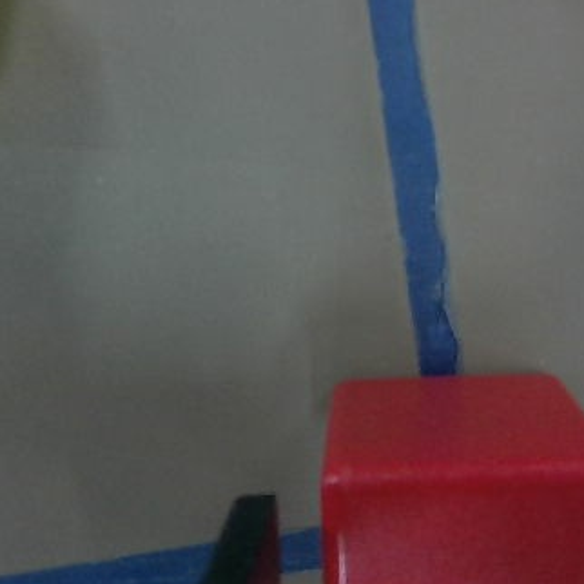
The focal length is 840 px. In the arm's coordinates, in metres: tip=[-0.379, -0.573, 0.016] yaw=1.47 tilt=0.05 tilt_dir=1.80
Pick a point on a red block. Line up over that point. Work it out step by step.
Red block: pixel (474, 488)
Going straight down, the gripper lands at: (461, 529)
Offset right in the picture ≈ -0.001 m
Offset up in the picture ≈ 0.018 m
Picture right, in the arm's axes = (cos(yaw), sin(yaw)) = (cos(1.47), sin(1.47)) = (0.101, 0.995)
Picture up, in the arm's axes = (-sin(yaw), cos(yaw)) = (-0.995, 0.101)
Move = offset right × picture right + offset up × picture up = -0.001 × (0.101, 0.995) + 0.018 × (-0.995, 0.101) = (-0.018, 0.001) m
Target = tip + move = (-0.379, -0.573) + (-0.018, 0.001) = (-0.397, -0.572) m
Distance to move = √((-0.018)² + 0.001²) = 0.018 m
Lined up to begin with (within 0.02 m)? 0.018 < 0.02, so yes
